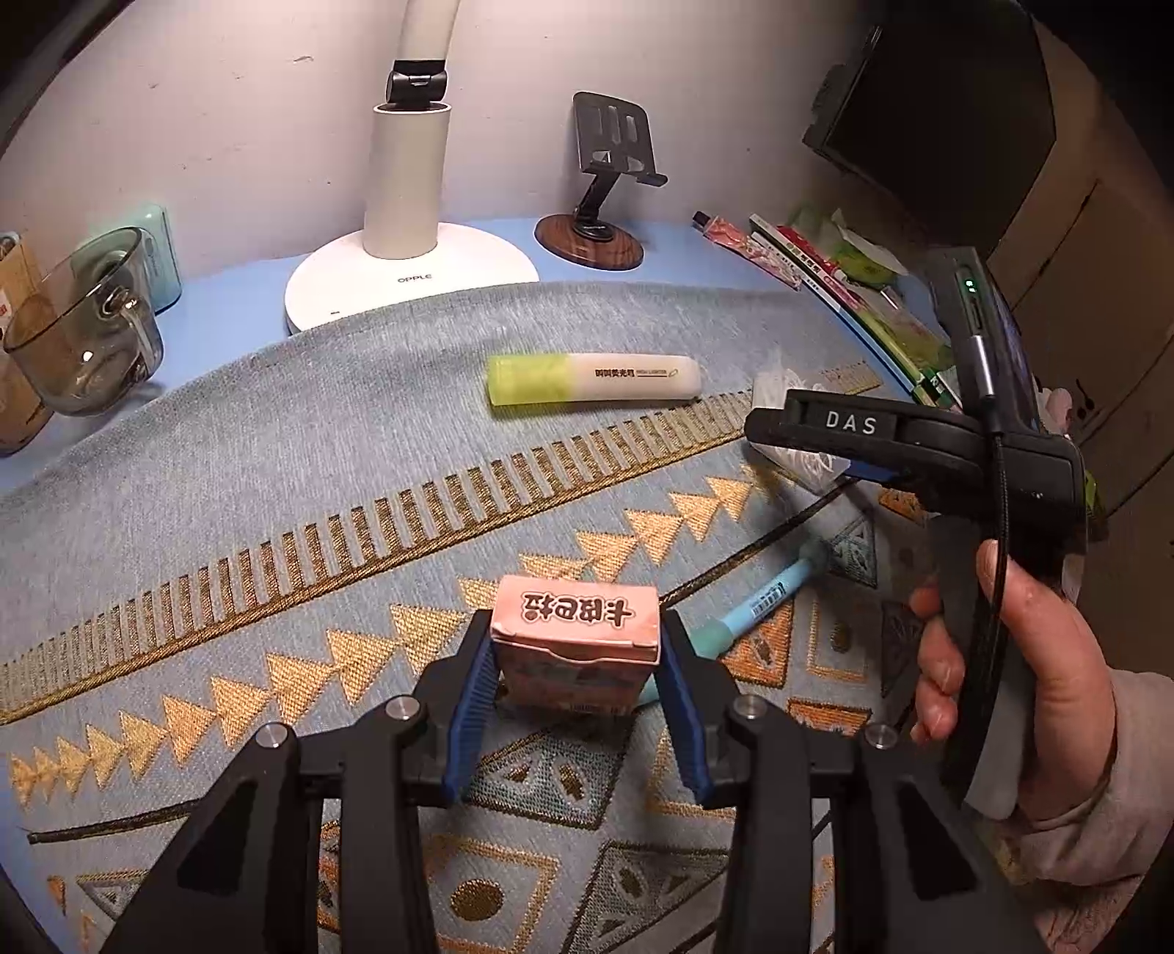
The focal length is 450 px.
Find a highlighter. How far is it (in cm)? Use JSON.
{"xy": [591, 379], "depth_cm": 21.2}
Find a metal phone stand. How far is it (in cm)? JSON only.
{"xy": [602, 184], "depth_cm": 29.4}
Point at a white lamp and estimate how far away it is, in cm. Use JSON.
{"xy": [408, 243], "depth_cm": 23.2}
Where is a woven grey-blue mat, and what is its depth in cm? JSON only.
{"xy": [294, 456], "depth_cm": 16.9}
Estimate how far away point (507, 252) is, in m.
0.265
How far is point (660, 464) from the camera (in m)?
0.219
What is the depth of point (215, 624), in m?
0.126
